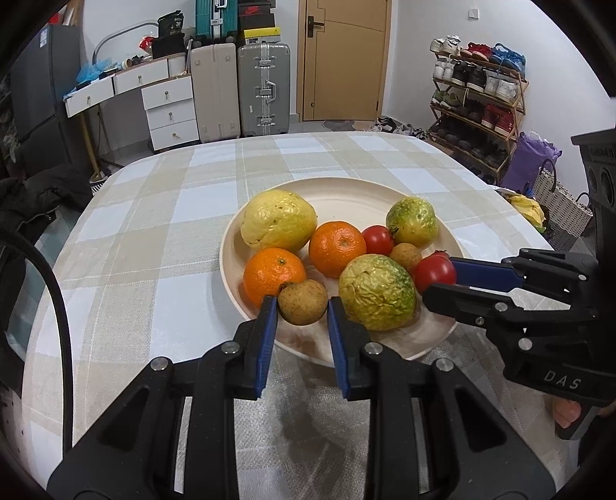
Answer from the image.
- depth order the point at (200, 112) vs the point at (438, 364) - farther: point at (200, 112)
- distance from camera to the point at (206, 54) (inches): 39
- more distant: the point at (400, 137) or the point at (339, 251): point at (400, 137)
